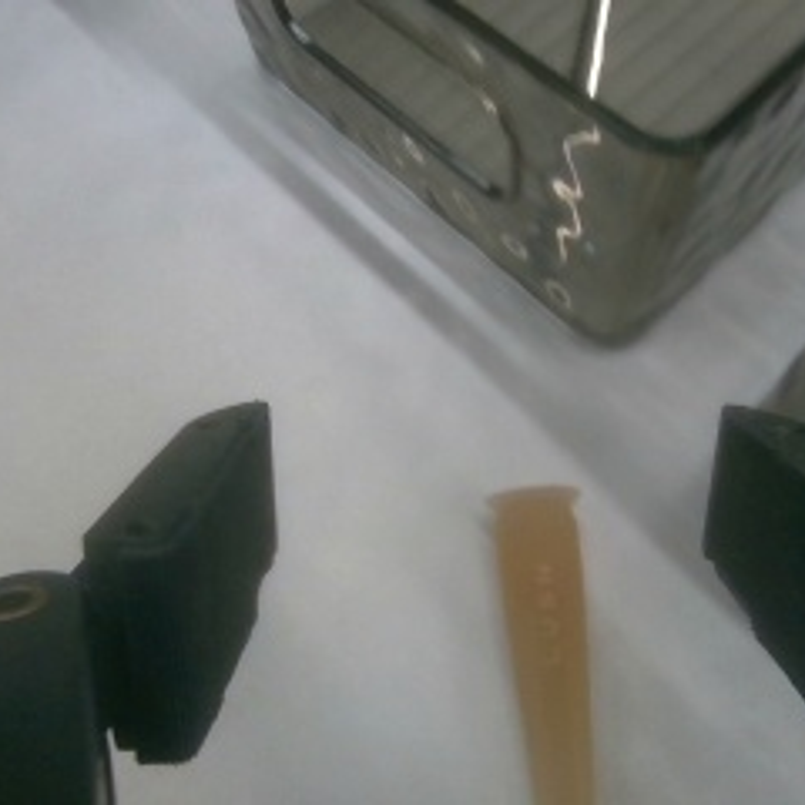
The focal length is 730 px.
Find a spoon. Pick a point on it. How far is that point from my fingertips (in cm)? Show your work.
Where the fingertips would meet: at (483, 446), depth ≈ 11.2 cm
Spoon: at (545, 632), depth ≈ 15.5 cm
Ahead = object depth - fingertip depth = 15.5 - 11.2 = 4.3 cm
Right of the fingertips ≈ 1.7 cm
Down from the fingertips ≈ 4.2 cm
Distance = sqrt(ahead^2 + right^2 + down^2) = sqrt(4.3^2 + 1.7^2 + 4.2^2) = 6.2 cm
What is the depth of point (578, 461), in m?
0.174
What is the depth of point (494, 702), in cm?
15.7
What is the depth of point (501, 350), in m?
0.186
